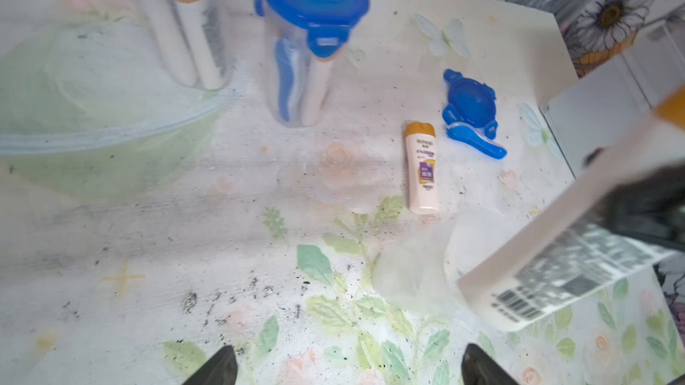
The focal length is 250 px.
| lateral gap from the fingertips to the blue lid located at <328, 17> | Left: 1.7 cm. |
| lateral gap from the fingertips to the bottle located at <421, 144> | Right: 9.3 cm. |
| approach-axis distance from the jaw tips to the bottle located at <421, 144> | 28.3 cm. |
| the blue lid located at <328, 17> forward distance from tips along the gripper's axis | 16.3 cm. |
